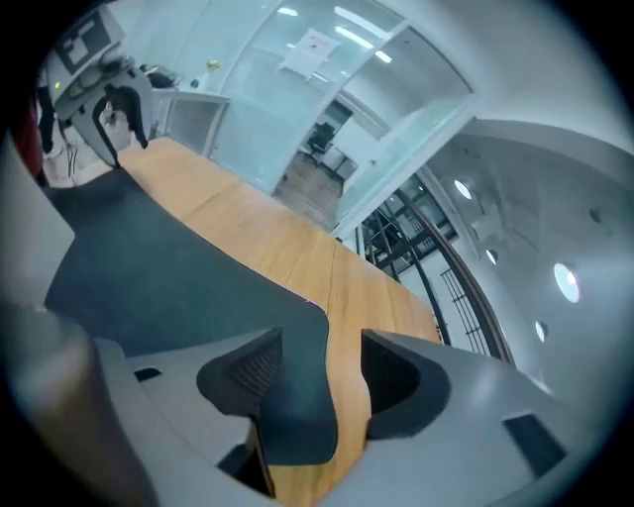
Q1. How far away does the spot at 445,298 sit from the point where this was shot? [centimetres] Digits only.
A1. 598.1

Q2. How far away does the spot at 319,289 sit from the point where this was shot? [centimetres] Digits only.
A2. 28.8

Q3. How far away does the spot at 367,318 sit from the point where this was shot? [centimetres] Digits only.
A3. 31.7

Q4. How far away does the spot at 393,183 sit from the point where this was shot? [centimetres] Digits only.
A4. 145.5

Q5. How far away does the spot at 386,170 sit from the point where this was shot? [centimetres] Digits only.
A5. 152.5

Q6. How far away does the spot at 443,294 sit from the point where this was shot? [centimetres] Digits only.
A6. 617.7

